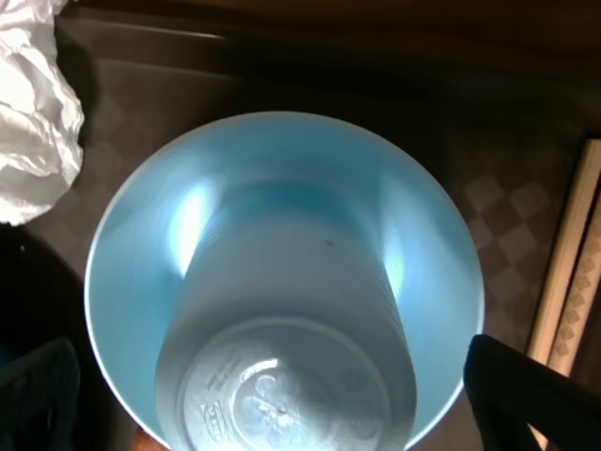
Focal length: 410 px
* **the spot at (64, 228) z-depth:** 6 inches
* **camera depth of the spot at (34, 192):** 6 inches
* **the spot at (266, 174) distance from viewpoint:** 5 inches
* **lens-to-spot at (334, 234) distance:** 4 inches
* **distance from camera to the spot at (77, 375):** 4 inches
